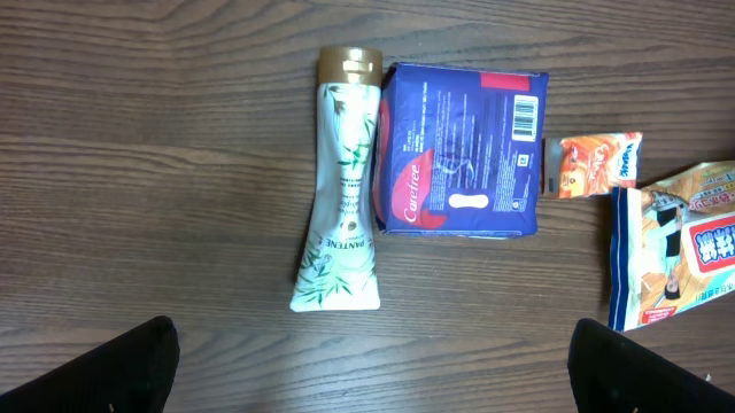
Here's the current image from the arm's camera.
lateral correction for the blue pack: Right.
fingertip plane to the blue pack: 0.186 meters.
gripper advance to level with the snack packet located at (672, 250): 0.207 meters.
the snack packet located at (672, 250) L-R distance from jaws: Right: 0.269 meters.
